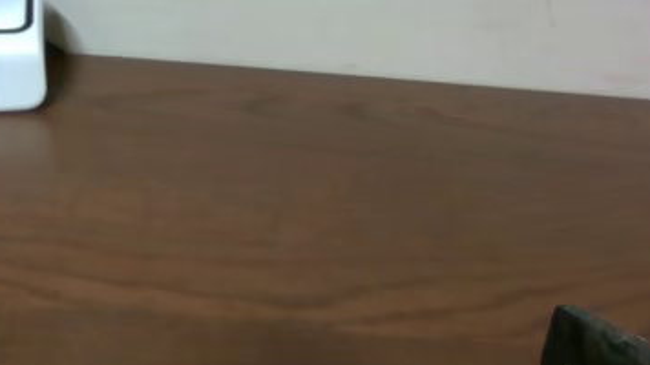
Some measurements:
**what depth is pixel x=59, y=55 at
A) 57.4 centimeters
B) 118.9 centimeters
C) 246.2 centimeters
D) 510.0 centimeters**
A

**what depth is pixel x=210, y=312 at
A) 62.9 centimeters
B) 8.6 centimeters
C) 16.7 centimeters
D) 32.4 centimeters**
D

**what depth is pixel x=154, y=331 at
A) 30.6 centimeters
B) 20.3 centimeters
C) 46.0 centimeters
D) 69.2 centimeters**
A

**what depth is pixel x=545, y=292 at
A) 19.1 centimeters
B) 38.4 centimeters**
B

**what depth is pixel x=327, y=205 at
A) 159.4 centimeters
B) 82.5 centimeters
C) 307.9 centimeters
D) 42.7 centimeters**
D

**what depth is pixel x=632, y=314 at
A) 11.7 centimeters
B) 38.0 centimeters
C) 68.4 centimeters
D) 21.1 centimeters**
B

